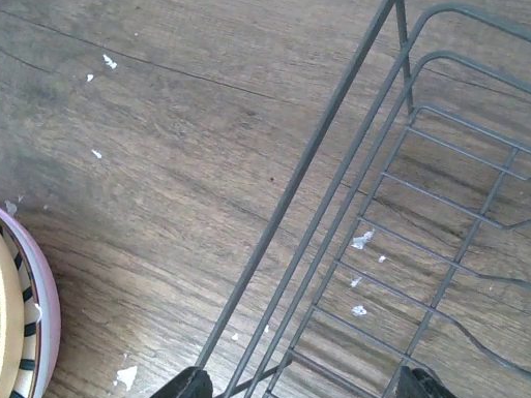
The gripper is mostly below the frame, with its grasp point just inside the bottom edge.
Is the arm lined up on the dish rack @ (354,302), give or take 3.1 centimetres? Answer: No
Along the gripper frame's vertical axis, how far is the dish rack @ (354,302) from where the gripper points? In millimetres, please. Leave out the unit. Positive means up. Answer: -71
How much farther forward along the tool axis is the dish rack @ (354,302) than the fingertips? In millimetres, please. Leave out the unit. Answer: 149
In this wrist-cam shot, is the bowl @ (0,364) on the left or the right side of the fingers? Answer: left
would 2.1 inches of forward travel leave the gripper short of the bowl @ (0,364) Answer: Yes
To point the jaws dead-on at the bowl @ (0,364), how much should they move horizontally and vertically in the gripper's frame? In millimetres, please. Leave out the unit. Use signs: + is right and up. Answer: (-179, -91)
